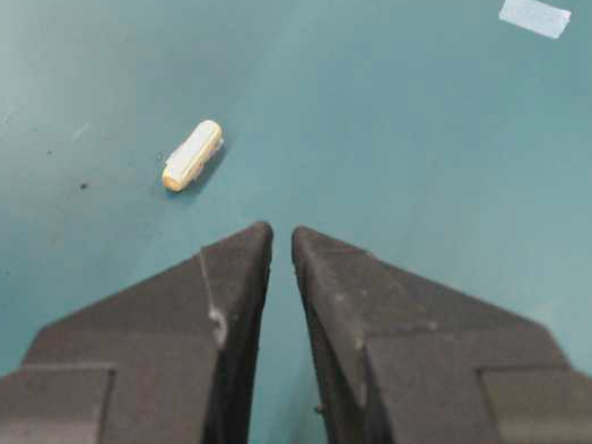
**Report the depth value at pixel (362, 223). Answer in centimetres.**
23.6

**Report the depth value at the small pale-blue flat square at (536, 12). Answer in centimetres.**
30.5

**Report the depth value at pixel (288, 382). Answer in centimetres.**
20.4

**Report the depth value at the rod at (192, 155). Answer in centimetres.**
22.1

